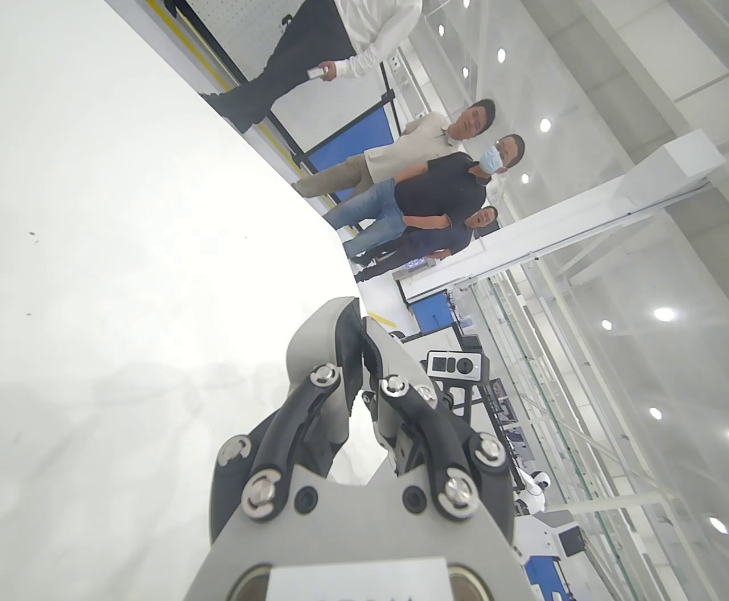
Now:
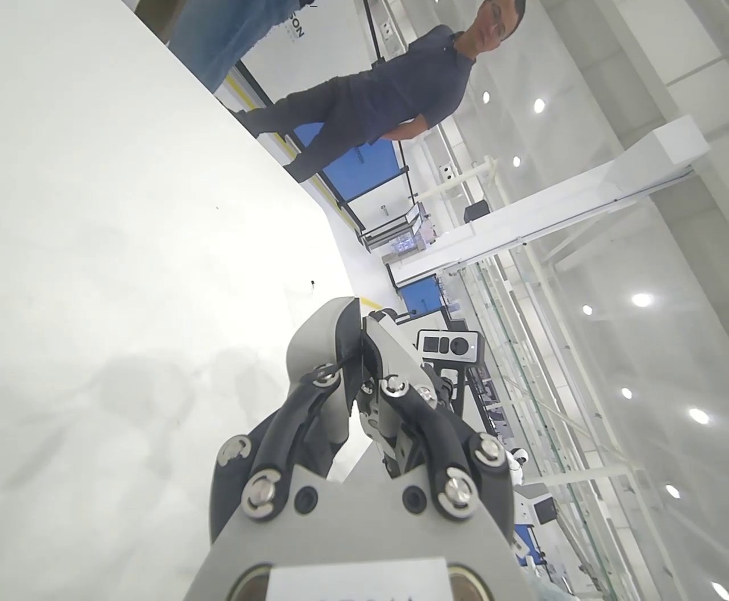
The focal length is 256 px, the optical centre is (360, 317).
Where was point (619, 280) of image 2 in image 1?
[638, 294]
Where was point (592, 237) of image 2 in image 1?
[607, 250]
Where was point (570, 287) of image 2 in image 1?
[588, 302]
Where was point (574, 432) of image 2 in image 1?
[600, 455]
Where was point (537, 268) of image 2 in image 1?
[551, 282]
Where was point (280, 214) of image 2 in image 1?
[291, 234]
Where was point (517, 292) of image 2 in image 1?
[531, 307]
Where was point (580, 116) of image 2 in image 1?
[587, 133]
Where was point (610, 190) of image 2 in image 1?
[623, 204]
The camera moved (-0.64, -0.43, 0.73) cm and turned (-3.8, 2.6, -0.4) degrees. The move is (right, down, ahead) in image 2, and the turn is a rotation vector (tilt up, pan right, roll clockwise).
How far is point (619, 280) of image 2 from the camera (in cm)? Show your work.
Match in image 1: (638, 294)
Lens distortion: small
With the camera's turn undone = (638, 294) rotated by (3.8, -2.6, 0.4) degrees = (616, 280)
Parallax in x = 616 - 619 = -3 px, too small to triangulate
Estimated depth ~ 306.7 cm
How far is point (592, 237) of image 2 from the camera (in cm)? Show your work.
Match in image 1: (607, 250)
Lens distortion: small
With the camera's turn undone = (607, 250) rotated by (3.8, -2.6, 0.4) degrees = (590, 236)
Parallax in x = 590 - 592 = -2 px, too small to triangulate
Estimated depth ~ 328.4 cm
